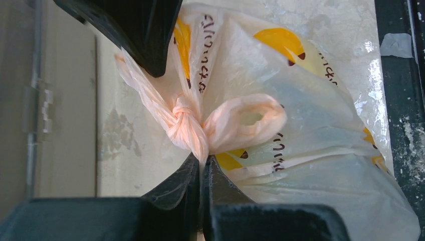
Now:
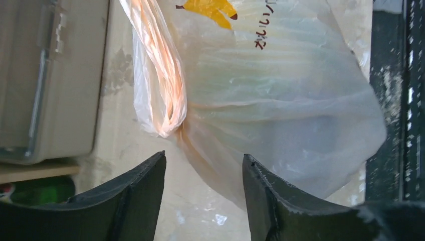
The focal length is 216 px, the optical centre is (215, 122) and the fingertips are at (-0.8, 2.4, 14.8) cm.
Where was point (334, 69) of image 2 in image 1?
[360, 179]
